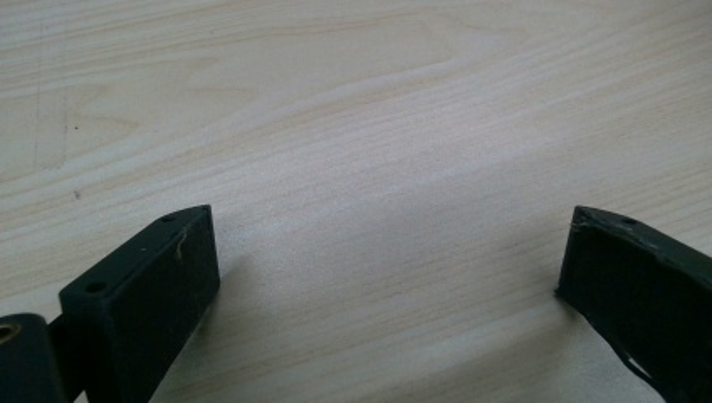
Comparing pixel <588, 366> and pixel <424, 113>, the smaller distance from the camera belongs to pixel <588, 366>.
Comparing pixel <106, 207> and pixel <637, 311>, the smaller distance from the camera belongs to pixel <637, 311>.
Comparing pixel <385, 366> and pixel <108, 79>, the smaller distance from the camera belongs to pixel <385, 366>.
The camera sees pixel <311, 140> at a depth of 12.4cm.
